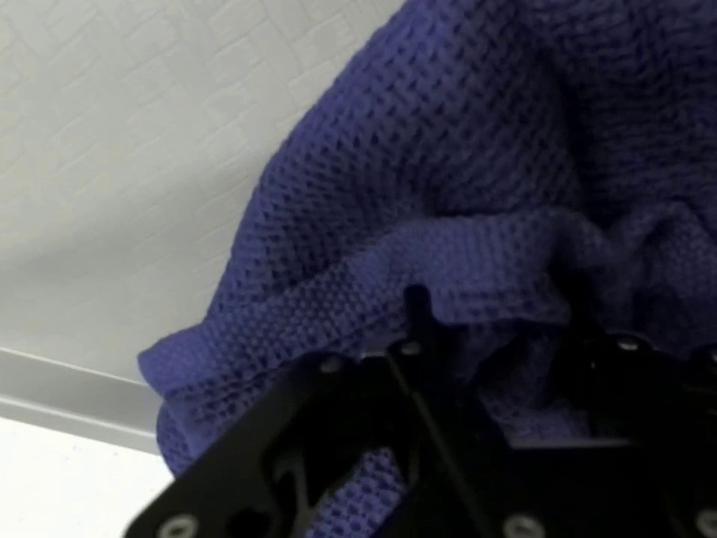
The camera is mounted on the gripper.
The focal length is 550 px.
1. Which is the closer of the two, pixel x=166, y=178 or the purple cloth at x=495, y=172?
the purple cloth at x=495, y=172
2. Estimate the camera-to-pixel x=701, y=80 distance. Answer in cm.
12.8 centimetres
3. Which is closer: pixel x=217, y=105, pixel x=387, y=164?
pixel x=387, y=164
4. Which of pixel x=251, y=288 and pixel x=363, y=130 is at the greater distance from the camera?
pixel x=251, y=288
